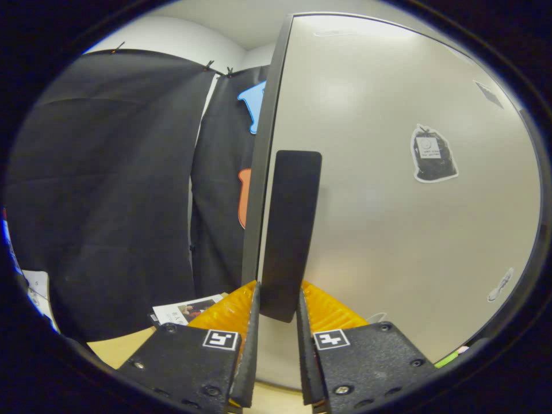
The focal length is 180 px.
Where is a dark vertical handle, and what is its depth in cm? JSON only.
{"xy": [293, 202], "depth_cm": 11.8}
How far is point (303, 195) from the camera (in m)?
0.12
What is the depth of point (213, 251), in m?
0.91
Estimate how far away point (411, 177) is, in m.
0.12
